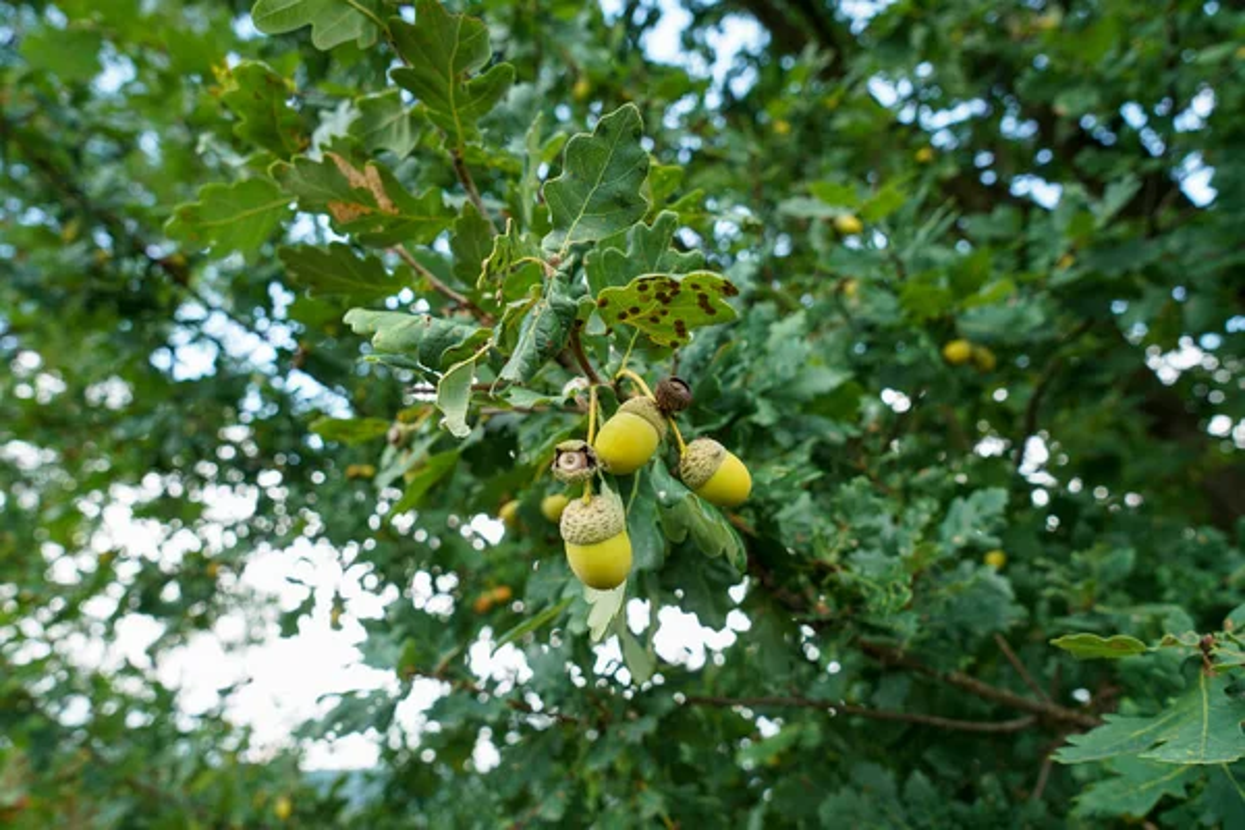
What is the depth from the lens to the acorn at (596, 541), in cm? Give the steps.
Edges: (599, 493), (599, 591)
Physical span across the view ≈ 2.9 cm
Apparent span = 591 - 493 = 98 px
Focal length ≈ 1030 px
Distance from the camera = focal length × physical span / apparent span = 1030 × 2.9 / 98 = 30.5 cm
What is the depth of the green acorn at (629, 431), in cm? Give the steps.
Edges: (657, 409), (602, 466)
Physical span across the view ≈ 2.4 cm
Apparent span = √((657 - 602)² + (466 - 409)²) = 79 px
Distance from the camera = focal length × physical span / apparent span = 1030 × 2.4 / 79 = 31.3 cm
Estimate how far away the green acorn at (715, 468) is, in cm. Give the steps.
Edges: (682, 448), (748, 498)
Physical span across the view ≈ 2.6 cm
Apparent span = √((748 - 682)² + (498 - 448)²) = 83 px
Distance from the camera = focal length × physical span / apparent span = 1030 × 2.6 / 83 = 32.3 cm
